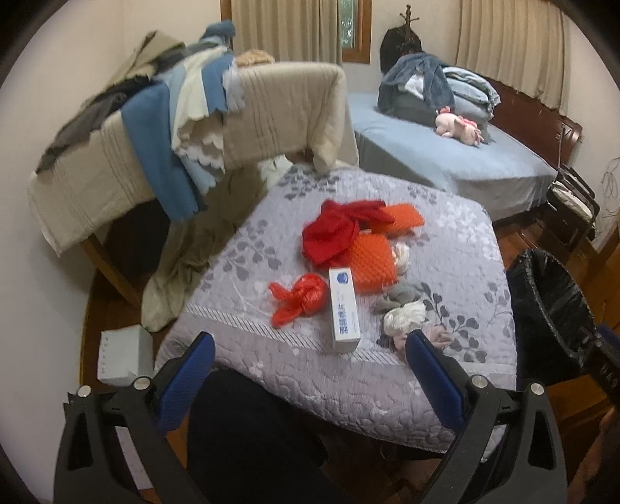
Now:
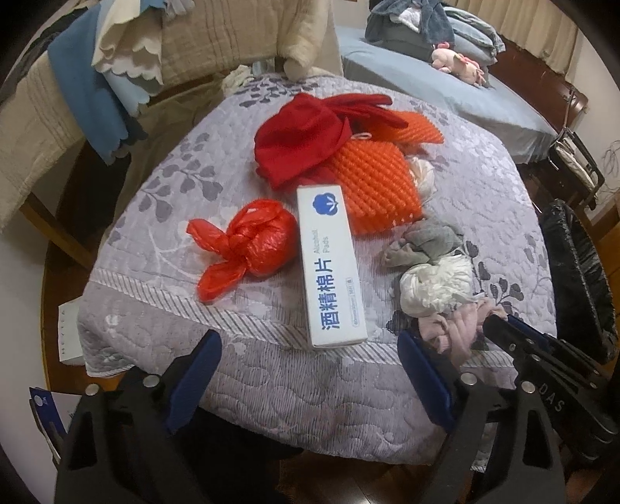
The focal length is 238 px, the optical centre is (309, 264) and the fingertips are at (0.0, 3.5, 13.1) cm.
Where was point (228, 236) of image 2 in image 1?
[293, 293]
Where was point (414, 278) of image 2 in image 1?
[391, 315]
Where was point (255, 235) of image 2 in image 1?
[307, 292]
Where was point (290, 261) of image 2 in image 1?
[325, 307]
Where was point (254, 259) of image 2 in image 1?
[306, 305]
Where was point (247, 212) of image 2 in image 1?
[302, 280]
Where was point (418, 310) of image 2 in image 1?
[392, 332]
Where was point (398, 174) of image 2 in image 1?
[384, 257]
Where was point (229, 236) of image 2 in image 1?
[293, 293]
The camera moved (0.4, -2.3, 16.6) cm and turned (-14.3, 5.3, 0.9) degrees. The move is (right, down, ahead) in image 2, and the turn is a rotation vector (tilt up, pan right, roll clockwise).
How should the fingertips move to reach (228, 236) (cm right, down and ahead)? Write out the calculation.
Same point in image 1: (293, 293)
Lens distortion: too large to triangulate
Depth ~ 16.2 cm
Right of the camera ~ -5.8 cm
Down from the camera ~ -2.0 cm
Offset = (right, down, depth) - fingertips = (-5.8, -2.0, 16.2) - (0.0, 3.5, 13.1) = (-5.8, -5.5, 3.1) cm
If I closed now, would that point be between the fingertips? no
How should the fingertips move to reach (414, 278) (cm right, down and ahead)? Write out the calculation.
Same point in image 1: (391, 315)
Lens distortion: small
Without the rotation = (391, 315) rotated by (14.3, -5.3, -0.9) degrees = (366, 253)
Disparity in x = 366 - 414 = -48 px
Pixels from centre = 366 - 309 = 57 px
Depth = (focal length * move right - pixels from centre * move ahead) / disparity = (238 * 0.4 - 57 * 16.6) / (-48) = (95.2 - 946.2) / (-48) = -851 / (-48) = 17.7 cm
Right of the camera ~ 8.4 cm
Down from the camera ~ 1.1 cm
Offset = (right, down, depth) - fingertips = (8.4, 1.1, 17.7) - (0.0, 3.5, 13.1) = (8.4, -2.4, 4.6) cm
If I closed now, would that point be between the fingertips? no
